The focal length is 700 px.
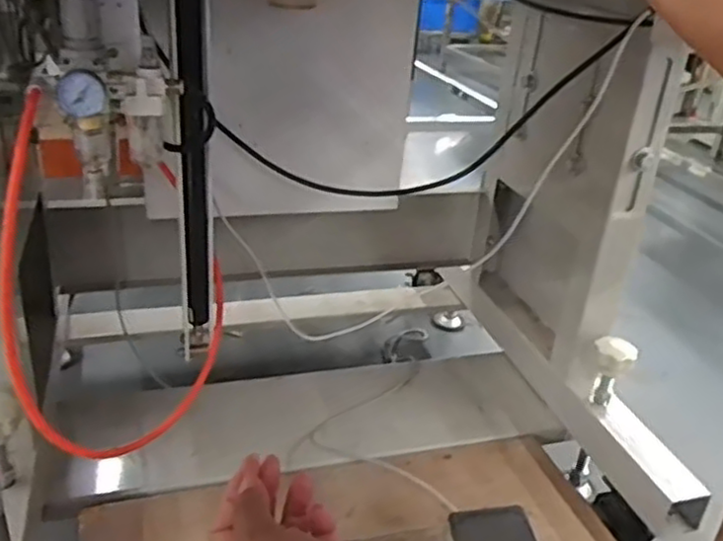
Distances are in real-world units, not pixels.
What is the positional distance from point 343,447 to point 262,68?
19.44 inches

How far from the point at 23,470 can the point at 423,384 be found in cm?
57.0

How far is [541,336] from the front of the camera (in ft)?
3.557

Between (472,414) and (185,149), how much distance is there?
22.13 inches

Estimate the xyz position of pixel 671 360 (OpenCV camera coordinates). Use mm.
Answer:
(645, 188, 1454)

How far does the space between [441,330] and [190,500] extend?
702mm

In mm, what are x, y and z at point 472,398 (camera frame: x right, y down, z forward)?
(169, 195, 1062)

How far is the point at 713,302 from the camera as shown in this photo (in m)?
1.568

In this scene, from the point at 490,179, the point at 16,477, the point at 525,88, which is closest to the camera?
the point at 16,477

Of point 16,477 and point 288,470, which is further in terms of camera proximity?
point 288,470

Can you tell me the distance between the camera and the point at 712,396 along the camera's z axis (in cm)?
129.1

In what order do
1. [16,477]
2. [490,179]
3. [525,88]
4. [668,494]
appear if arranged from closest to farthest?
[16,477] → [668,494] → [525,88] → [490,179]

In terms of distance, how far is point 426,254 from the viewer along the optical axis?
1264 millimetres

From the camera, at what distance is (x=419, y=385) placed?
1.081 metres

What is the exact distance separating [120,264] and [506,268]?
66.0 centimetres

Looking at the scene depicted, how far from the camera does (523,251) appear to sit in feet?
3.922

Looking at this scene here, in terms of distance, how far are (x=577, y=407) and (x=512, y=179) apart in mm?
367

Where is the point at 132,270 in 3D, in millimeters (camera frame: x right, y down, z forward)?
(-348, 1, 1062)

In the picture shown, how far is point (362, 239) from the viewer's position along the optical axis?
1.229 meters

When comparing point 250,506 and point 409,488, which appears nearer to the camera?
point 250,506

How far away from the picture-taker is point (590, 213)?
0.936m

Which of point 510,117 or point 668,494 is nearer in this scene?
point 668,494

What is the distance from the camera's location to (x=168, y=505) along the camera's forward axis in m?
0.828
